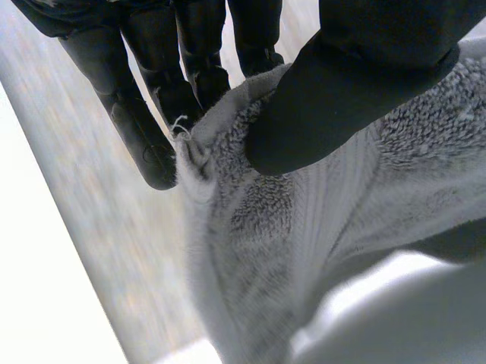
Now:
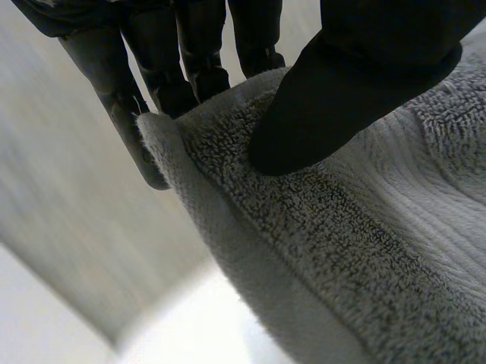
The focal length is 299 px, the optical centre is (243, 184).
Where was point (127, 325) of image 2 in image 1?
out of view
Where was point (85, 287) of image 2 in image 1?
[128, 319]
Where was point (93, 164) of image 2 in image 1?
[167, 208]
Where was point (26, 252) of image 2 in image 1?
[92, 272]
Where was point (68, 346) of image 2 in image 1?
out of view
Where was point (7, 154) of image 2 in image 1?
[105, 186]
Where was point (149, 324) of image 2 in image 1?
out of view
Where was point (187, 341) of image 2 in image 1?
out of view
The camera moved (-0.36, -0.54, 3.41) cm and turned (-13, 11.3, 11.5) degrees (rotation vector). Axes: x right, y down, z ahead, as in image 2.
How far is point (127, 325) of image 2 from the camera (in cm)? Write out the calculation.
Match in image 1: out of view, so can't triangulate
Depth by eye ≈ 57.1 cm
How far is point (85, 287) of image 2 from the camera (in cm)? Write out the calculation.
Match in image 1: (128, 319)
Lens distortion: small
Without the rotation = (128, 319) rotated by (13, -11.3, -11.5) degrees = (91, 278)
Shift in y = 278 − 287 = -9 px, too small to triangulate
Depth by eye ≈ 55.3 cm
